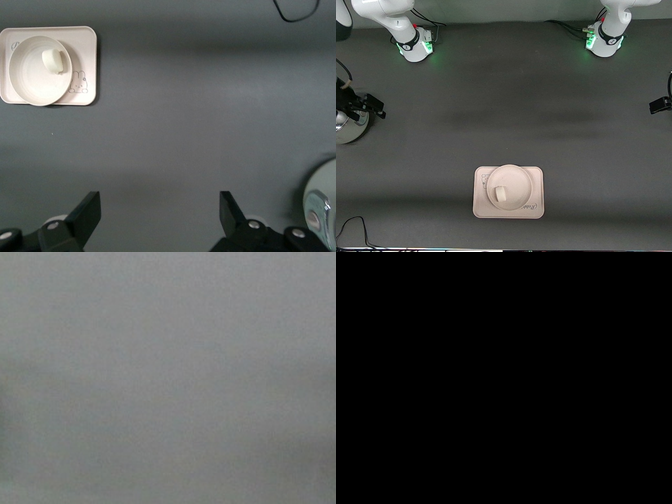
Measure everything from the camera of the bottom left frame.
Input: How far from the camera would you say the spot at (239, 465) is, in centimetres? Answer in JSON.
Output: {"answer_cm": 57}
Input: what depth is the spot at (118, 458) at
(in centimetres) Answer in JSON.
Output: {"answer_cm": 60}
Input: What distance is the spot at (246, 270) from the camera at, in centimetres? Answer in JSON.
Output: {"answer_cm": 51}
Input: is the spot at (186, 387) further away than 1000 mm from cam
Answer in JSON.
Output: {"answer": false}
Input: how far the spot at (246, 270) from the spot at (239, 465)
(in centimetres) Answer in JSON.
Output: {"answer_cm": 22}
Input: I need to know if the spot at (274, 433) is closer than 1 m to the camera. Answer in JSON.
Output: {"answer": true}
